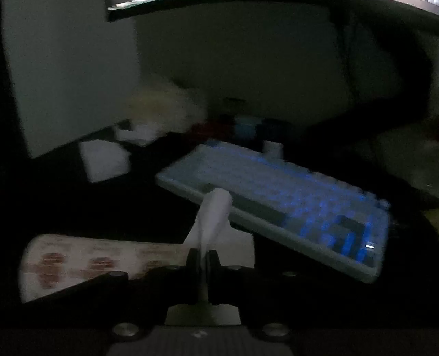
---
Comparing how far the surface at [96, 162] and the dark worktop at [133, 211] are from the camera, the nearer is the dark worktop at [133, 211].
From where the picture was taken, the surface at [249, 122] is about 47.5 cm away.
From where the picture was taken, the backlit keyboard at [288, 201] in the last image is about 31.3 cm away.
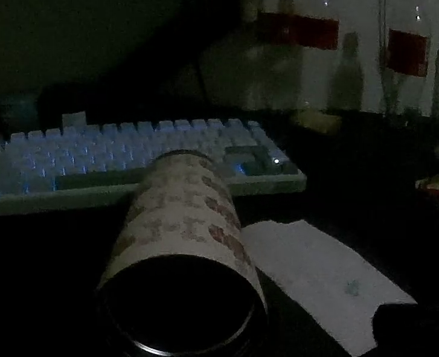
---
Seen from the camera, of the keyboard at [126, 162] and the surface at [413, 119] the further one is the surface at [413, 119].
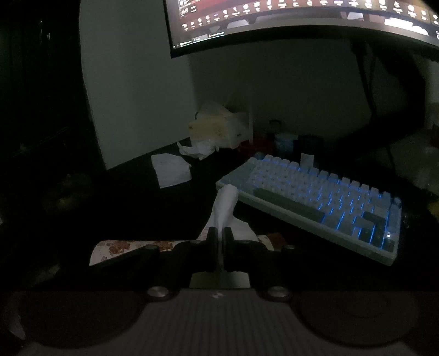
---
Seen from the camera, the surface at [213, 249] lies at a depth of 9.5 cm.
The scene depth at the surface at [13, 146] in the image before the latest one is 42.3 cm.
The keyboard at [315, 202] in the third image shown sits 28.6 cm from the camera.
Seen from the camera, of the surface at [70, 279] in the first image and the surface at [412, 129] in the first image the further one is the surface at [412, 129] in the first image.
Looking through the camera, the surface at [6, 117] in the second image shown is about 51.6 cm away.
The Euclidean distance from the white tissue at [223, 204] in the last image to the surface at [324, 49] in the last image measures 47.5 cm.
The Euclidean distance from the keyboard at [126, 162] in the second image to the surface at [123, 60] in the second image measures 27.8 cm.
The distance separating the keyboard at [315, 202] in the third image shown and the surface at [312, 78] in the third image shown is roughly 33.3 cm.
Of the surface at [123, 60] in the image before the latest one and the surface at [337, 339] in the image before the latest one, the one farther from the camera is the surface at [123, 60] in the image before the latest one.
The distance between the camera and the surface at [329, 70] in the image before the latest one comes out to 76.9 cm.
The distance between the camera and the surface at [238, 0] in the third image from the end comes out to 23.4 cm.
